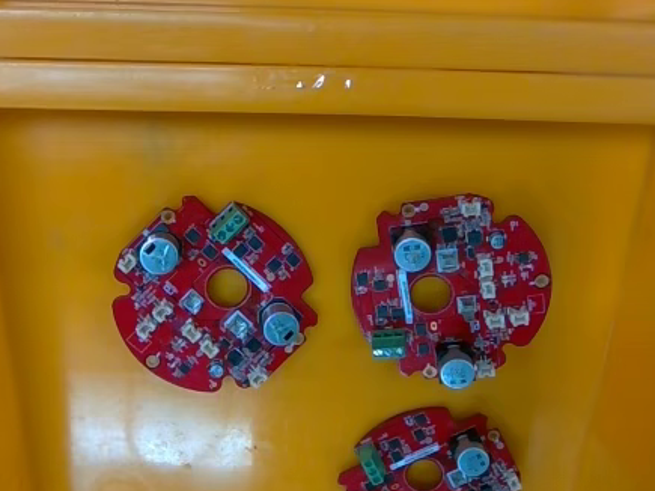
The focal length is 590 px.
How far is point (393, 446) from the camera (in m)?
0.310
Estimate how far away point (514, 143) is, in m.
0.261
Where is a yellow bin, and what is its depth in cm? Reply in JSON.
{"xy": [116, 9], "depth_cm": 18.4}
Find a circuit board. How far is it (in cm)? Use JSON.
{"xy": [167, 314], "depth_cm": 26.9}
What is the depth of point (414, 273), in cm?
27.4
